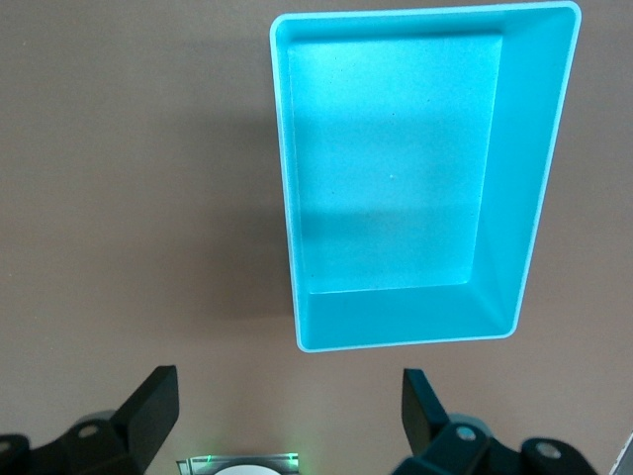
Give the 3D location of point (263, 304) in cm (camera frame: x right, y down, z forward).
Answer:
(-7.3, 8.6, 50.3)

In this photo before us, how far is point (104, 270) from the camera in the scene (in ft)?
1.538

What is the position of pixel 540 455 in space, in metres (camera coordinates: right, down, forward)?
(0.055, 0.054, 0.094)

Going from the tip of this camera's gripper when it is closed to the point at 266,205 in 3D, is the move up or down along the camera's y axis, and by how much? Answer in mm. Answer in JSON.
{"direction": "up", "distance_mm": 99}

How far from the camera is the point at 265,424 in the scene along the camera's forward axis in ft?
1.952

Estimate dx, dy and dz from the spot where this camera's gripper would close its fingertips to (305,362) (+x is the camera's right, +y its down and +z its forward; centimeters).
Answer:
(-0.9, 11.7, 38.5)

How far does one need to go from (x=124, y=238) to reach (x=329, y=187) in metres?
0.252

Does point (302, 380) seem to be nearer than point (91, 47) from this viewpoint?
No

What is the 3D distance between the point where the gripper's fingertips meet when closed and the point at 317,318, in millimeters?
299

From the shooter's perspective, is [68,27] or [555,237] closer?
[68,27]

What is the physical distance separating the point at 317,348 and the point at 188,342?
208 millimetres

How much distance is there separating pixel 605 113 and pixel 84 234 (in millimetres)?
614

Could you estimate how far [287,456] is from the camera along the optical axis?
24.79 inches

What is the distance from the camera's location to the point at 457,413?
60.9 centimetres

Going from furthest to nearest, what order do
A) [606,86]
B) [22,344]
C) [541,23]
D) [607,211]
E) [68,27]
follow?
[22,344] > [607,211] > [606,86] > [68,27] > [541,23]

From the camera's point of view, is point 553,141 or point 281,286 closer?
point 553,141

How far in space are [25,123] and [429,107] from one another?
426 mm

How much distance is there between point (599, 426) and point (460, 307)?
0.425m

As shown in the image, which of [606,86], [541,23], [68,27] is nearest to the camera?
[541,23]

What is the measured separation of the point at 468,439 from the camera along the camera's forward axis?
3.98 inches

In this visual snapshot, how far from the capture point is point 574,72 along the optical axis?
40.6 cm

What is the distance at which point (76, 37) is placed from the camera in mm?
365

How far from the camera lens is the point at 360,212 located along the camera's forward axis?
458 mm

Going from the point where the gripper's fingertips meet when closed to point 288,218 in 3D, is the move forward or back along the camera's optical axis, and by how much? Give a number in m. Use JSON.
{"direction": "forward", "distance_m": 0.183}

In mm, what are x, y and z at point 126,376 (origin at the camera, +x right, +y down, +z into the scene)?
(-274, 195, 540)

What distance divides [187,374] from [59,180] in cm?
30.4

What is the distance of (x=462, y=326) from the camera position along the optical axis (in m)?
0.434
